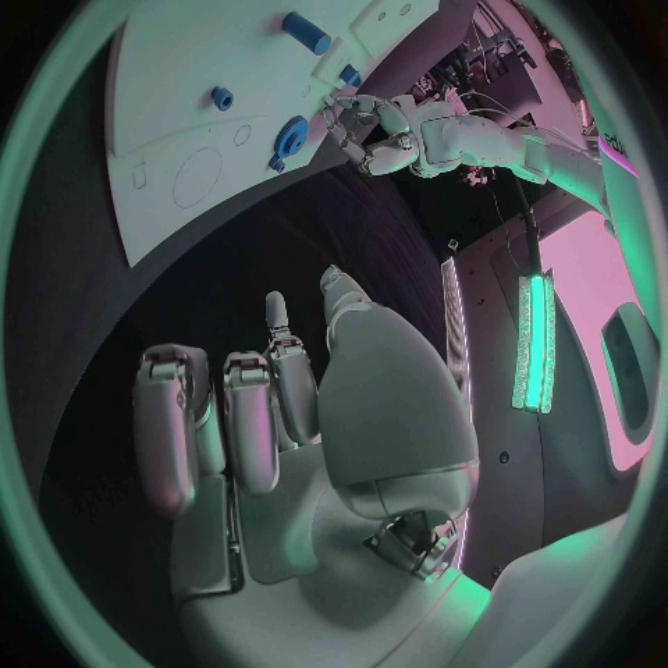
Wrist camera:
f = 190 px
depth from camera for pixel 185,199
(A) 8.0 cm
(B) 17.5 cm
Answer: (B) 17.5 cm
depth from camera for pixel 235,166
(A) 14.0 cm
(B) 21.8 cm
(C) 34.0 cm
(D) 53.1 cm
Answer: (B) 21.8 cm
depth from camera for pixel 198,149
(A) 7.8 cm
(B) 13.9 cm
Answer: (B) 13.9 cm
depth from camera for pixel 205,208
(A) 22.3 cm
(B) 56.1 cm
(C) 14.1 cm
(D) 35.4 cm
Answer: (A) 22.3 cm
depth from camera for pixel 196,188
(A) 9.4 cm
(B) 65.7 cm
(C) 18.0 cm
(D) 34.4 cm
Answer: (C) 18.0 cm
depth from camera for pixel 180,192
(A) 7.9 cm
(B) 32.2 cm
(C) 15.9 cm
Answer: (C) 15.9 cm
